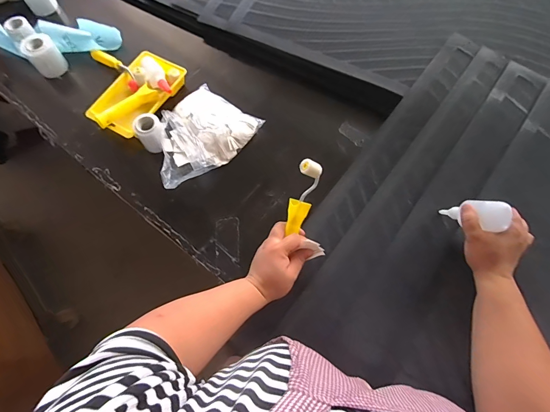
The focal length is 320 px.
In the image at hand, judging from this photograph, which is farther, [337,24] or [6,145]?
[6,145]

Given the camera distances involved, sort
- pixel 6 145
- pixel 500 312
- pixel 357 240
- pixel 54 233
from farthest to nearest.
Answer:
pixel 6 145, pixel 54 233, pixel 357 240, pixel 500 312

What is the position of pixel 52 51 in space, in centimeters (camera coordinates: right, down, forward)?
(-50.0, -34.9, 71.6)

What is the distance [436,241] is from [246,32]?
2.047 ft

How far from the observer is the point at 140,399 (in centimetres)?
21.5

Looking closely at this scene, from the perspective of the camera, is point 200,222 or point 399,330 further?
point 200,222

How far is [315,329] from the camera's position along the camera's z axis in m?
0.534

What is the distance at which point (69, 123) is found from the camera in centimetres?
69.1

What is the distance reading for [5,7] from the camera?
834mm

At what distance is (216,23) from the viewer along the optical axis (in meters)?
0.773

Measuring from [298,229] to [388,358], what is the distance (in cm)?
24.6

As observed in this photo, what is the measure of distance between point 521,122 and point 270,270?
58.4 cm

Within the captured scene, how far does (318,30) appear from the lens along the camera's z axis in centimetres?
74.3

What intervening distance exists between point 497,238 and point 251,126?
48.1 centimetres

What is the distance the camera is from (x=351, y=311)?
21.07 inches

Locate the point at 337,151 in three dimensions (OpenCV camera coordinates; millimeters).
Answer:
(134, -118, 684)

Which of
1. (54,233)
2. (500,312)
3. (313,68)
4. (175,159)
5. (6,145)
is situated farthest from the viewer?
(6,145)

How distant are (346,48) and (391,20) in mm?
130

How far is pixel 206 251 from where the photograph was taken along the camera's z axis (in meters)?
0.587

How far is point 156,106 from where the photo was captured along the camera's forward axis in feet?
2.253

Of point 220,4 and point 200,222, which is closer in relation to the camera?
point 200,222

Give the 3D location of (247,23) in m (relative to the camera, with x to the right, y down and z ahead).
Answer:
(-0.065, -0.435, 0.758)

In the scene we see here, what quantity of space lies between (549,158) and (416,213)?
0.279m
